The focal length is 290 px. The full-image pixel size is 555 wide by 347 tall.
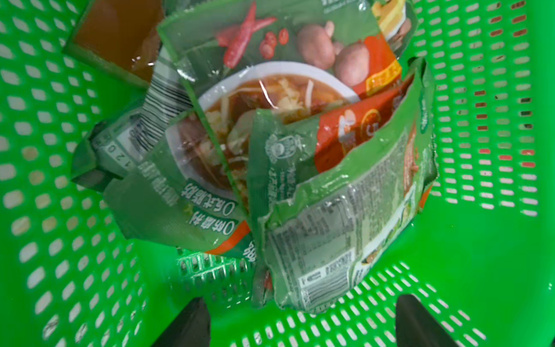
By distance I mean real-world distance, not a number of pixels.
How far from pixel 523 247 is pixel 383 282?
89 millimetres

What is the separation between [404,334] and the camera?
0.09m

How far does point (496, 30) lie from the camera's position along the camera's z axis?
0.510 feet

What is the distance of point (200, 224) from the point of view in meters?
0.13

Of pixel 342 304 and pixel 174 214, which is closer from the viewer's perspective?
pixel 174 214

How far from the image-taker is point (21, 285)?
0.282ft

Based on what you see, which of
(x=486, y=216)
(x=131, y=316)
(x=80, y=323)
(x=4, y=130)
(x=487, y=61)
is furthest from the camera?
(x=486, y=216)

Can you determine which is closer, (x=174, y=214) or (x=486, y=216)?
(x=174, y=214)

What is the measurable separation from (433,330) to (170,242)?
0.10 m

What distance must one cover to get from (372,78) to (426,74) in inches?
2.22

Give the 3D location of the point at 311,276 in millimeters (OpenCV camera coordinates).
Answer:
(16, 44, 136)

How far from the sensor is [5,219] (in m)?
0.08

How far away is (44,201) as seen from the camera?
0.10 meters

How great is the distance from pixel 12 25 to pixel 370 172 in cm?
13.2

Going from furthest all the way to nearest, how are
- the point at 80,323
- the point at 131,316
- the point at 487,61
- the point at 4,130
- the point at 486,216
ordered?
the point at 486,216
the point at 487,61
the point at 131,316
the point at 80,323
the point at 4,130

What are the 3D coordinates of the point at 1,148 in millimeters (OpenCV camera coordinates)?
(-74, -7, 85)

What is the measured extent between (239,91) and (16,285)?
81 mm

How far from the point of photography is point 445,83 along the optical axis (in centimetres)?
18.8

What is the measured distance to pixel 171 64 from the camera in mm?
103

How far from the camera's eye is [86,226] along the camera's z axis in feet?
0.39

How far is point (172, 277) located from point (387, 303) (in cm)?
13.4

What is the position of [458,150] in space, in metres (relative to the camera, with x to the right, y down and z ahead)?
(0.129, -0.016, 0.192)

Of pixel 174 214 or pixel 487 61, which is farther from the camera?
pixel 487 61
